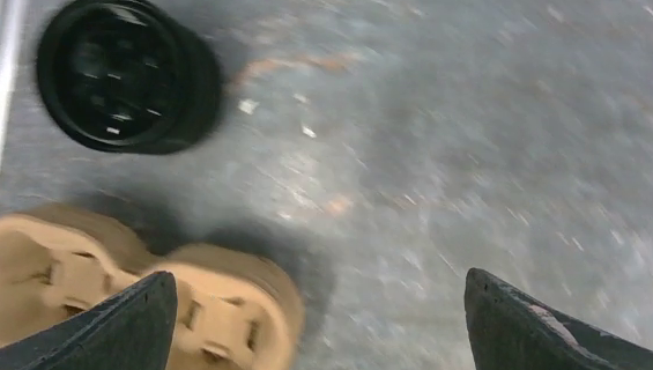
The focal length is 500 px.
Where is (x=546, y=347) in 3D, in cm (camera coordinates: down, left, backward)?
(3.1, -4.2, -9.2)

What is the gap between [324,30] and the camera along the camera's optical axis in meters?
0.350

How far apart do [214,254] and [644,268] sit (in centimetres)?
29.0

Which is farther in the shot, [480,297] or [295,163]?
[295,163]

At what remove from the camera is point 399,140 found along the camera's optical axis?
35.1 cm

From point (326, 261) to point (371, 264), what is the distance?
3.3cm

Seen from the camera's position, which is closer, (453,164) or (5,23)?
(453,164)

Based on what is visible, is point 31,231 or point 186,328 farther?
point 186,328

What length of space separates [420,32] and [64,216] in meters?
0.262

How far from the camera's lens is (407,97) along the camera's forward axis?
347 millimetres

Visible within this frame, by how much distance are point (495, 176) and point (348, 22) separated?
145 mm

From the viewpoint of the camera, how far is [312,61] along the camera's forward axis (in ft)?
1.157

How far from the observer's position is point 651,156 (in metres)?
0.330

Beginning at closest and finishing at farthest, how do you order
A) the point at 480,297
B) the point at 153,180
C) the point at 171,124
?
the point at 480,297
the point at 171,124
the point at 153,180

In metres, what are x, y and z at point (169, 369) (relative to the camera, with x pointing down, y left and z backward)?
(0.124, 0.106, -0.327)

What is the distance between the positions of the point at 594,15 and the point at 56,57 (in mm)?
331

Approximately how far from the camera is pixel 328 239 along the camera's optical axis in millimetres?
364

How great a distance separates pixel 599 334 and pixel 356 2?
0.968 feet

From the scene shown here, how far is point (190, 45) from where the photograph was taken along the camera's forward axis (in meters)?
0.303

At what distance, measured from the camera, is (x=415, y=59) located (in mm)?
344

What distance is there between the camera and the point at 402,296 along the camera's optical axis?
14.23 inches

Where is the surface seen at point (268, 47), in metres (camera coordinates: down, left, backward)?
(-0.095, 0.040, -0.356)

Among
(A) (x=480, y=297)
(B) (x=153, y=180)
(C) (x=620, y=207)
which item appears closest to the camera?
(A) (x=480, y=297)
